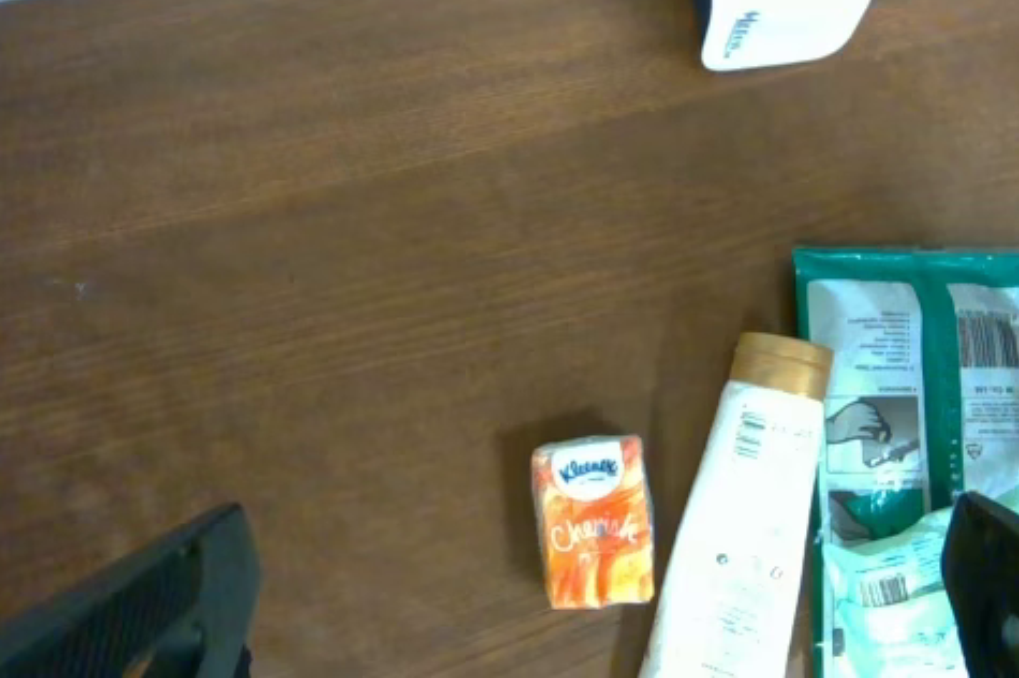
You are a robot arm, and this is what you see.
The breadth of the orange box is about 5 cm.
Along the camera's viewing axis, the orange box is 34 cm out.
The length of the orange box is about 8 cm.
